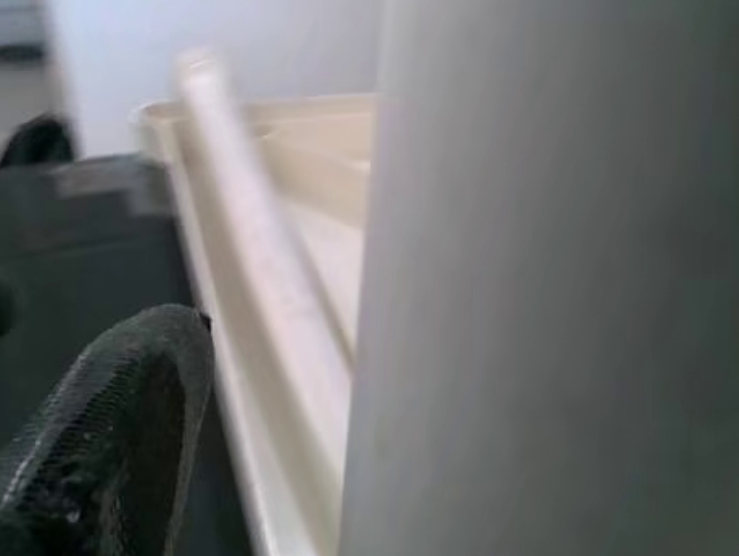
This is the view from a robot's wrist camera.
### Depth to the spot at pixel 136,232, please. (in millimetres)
395

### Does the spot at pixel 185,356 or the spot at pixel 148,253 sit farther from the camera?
spot at pixel 148,253

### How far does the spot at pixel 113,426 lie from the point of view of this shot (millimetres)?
68

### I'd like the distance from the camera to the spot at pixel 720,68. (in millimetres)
76

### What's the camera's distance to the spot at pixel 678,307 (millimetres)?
84

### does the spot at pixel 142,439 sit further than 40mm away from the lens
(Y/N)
Y

